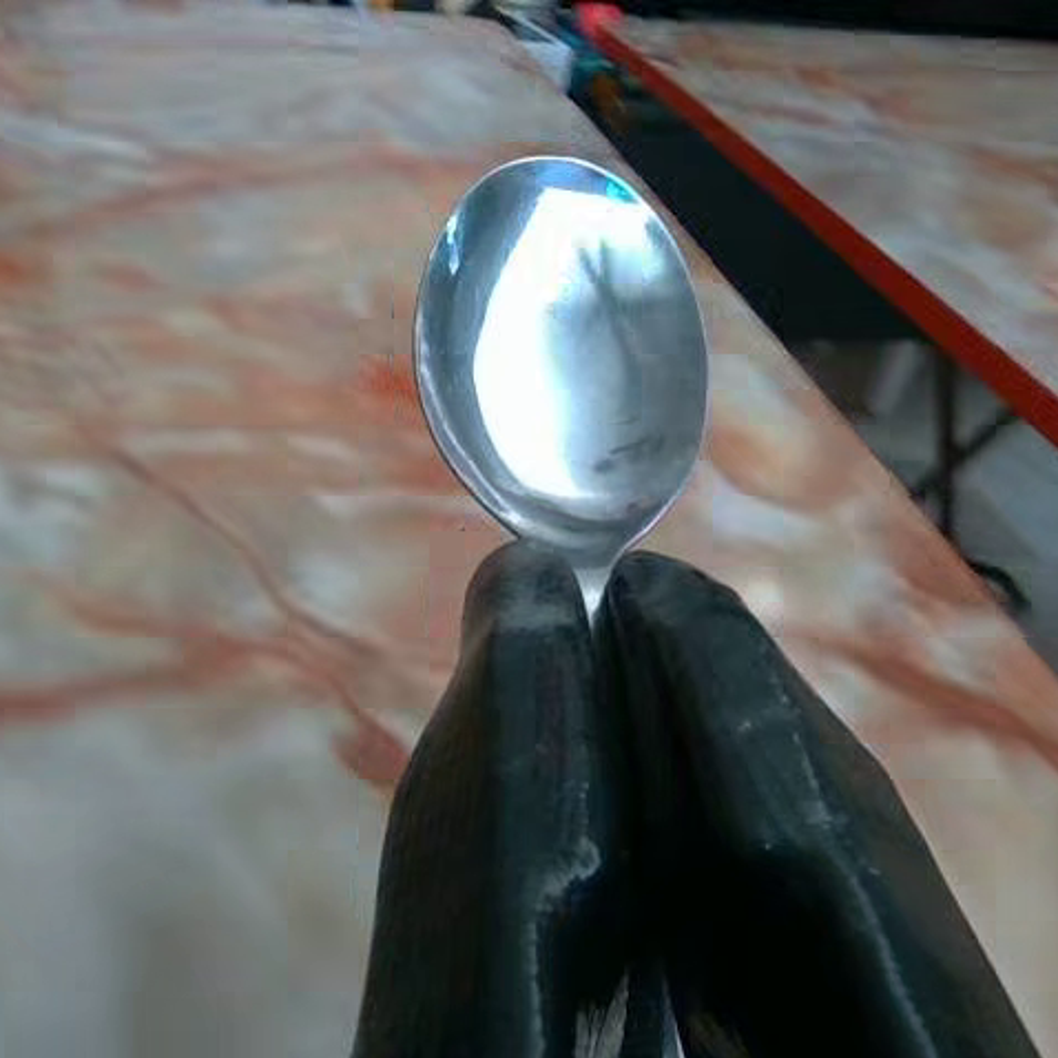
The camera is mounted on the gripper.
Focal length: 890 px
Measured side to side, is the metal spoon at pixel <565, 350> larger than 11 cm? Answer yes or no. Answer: no
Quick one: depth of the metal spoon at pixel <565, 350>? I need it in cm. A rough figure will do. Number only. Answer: 12
